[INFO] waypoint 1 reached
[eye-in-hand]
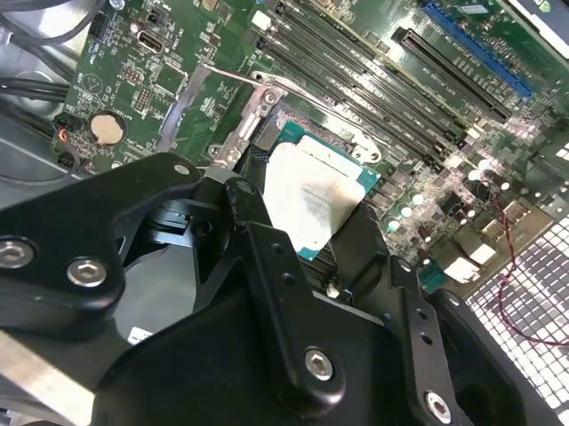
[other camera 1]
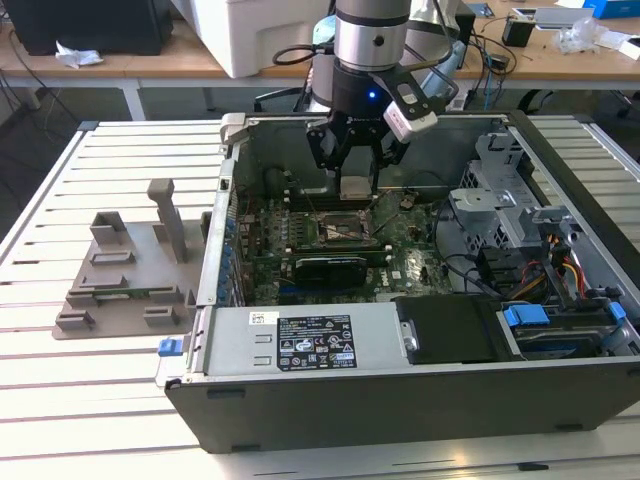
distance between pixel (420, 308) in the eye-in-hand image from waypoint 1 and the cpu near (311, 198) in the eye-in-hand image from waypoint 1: 67 mm
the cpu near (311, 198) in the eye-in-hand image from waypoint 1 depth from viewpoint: 150 mm
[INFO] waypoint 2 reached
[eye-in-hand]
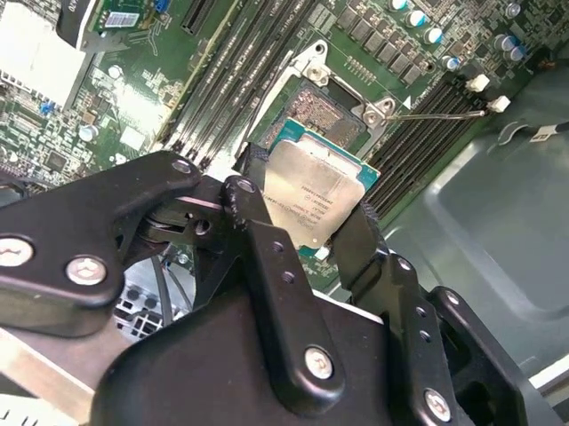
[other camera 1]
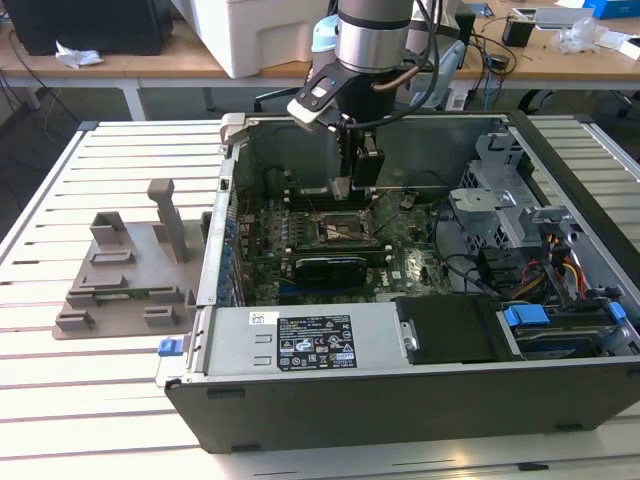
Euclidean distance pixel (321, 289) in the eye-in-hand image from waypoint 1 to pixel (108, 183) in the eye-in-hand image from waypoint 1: 237 mm
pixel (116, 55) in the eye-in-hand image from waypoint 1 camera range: 211 mm
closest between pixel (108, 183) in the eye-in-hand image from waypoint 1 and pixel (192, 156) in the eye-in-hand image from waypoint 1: pixel (108, 183) in the eye-in-hand image from waypoint 1
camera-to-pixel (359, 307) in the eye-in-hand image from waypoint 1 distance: 119 mm
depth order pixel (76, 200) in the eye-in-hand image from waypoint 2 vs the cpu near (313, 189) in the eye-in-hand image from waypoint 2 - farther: the cpu near (313, 189) in the eye-in-hand image from waypoint 2
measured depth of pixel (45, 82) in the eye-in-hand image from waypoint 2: 210 mm
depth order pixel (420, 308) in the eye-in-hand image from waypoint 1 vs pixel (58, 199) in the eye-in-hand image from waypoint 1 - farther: pixel (420, 308) in the eye-in-hand image from waypoint 1
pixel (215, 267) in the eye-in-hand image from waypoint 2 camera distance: 103 mm
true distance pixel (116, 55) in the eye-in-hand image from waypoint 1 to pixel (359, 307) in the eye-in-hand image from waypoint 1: 201 mm
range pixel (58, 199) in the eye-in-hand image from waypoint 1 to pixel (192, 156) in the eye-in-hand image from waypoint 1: 173 mm
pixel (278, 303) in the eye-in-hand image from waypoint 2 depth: 72 mm
